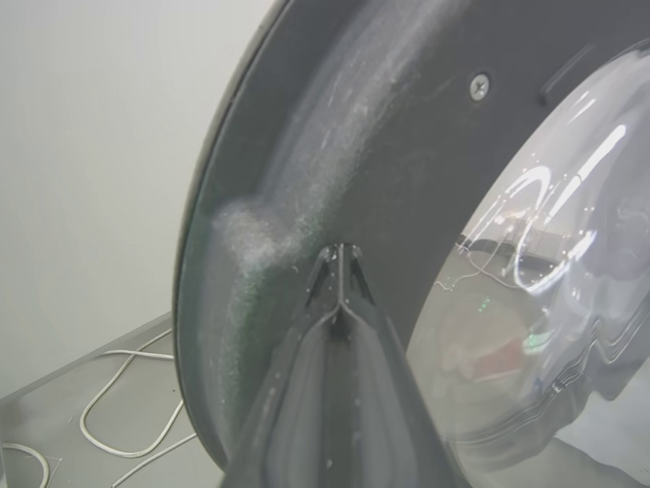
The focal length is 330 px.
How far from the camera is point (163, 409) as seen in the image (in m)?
0.724

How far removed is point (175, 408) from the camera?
727mm

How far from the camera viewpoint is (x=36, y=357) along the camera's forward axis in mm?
751

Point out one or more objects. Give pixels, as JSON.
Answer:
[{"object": "door", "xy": [403, 169]}]

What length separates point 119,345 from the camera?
0.895m

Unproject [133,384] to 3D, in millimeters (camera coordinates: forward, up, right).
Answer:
(792, -325, -441)

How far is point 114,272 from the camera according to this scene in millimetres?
754

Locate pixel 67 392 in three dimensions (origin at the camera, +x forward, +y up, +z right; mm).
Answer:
(788, -342, -594)

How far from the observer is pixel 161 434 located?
0.676 m

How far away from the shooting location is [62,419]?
72.6cm

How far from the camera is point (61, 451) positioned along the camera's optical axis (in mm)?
661
